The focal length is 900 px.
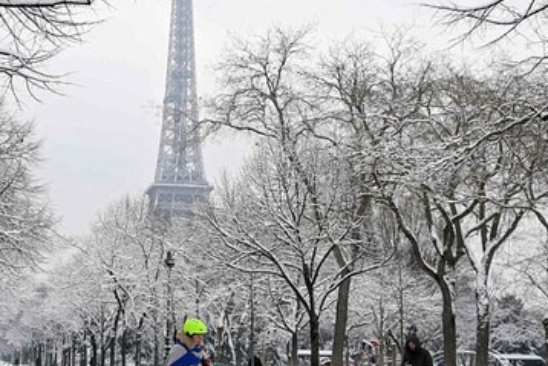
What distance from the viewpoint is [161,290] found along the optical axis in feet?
172

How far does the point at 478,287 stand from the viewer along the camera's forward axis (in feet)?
102

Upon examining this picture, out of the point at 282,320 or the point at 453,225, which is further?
the point at 282,320

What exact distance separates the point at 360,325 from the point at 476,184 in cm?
3854

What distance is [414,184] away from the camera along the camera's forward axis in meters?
13.3

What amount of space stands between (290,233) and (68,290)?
4236 cm

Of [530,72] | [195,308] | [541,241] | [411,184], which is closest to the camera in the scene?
[530,72]

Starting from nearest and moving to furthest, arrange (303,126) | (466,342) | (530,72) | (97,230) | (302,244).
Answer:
(530,72)
(302,244)
(303,126)
(97,230)
(466,342)

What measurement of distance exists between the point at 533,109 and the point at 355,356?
70322 mm

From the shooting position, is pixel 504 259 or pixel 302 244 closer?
pixel 302 244

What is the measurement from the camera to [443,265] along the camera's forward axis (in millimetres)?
30905

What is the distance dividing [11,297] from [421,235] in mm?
26662

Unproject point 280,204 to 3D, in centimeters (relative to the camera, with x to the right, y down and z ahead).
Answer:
(20, 66, 2755)

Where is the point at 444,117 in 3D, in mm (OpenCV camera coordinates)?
(5444, -2102, 29594)

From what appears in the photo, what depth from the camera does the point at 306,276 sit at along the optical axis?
24.4 m

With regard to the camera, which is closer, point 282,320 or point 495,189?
point 495,189

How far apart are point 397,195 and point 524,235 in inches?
314

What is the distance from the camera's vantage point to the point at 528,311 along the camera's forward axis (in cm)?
7724

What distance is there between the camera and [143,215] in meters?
62.9

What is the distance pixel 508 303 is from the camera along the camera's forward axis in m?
79.3

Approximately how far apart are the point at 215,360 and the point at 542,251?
25.0m

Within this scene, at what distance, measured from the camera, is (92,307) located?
5911 cm

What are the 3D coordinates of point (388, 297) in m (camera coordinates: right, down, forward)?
(6.67, 6.77, 53.68)
